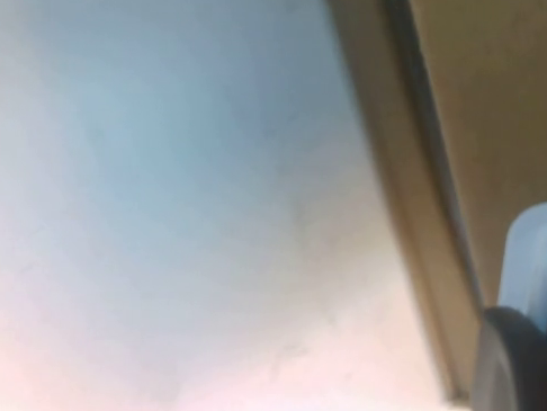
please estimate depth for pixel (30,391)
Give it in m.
0.218 meters

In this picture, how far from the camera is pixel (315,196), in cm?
32.6 centimeters

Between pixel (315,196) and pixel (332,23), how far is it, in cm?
9.3 centimeters

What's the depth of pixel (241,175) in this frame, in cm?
29.4 centimeters

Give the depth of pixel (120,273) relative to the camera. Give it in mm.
247 millimeters

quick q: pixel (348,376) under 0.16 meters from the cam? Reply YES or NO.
NO

